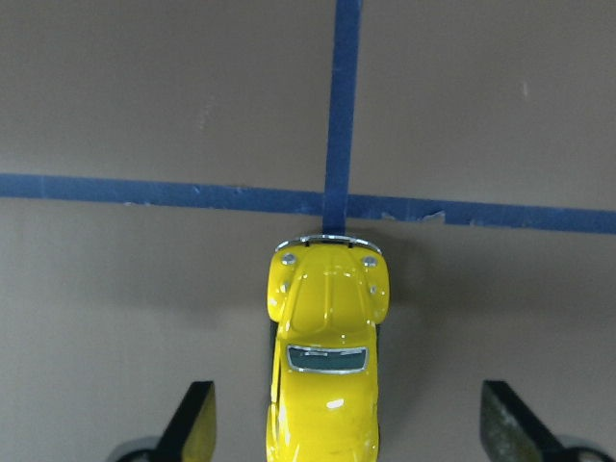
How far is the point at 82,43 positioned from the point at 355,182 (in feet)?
0.399

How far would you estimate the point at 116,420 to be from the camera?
0.200 metres

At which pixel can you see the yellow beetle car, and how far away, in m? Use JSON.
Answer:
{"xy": [328, 384], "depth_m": 0.159}

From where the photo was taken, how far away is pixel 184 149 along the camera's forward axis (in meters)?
0.182

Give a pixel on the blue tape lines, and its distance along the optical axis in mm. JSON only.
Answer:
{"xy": [343, 106], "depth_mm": 180}

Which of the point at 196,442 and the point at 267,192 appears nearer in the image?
the point at 196,442

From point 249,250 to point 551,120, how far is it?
0.135 meters

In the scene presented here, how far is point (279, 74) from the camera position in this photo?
17.8 centimetres

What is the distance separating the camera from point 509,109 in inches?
7.10

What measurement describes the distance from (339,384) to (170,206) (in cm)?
9.8

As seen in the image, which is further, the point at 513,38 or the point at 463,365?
the point at 463,365

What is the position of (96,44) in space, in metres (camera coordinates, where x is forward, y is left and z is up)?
(0.176, 0.084, 0.074)

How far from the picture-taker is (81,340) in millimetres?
194

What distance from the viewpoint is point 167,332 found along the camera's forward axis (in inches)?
7.64

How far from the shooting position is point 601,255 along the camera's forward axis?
7.46 inches

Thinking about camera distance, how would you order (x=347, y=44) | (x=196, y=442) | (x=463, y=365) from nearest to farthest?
(x=196, y=442) < (x=347, y=44) < (x=463, y=365)

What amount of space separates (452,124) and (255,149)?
81 millimetres

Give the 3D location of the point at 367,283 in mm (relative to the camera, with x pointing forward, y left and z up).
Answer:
(166, -21, -19)

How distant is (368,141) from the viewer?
0.182m
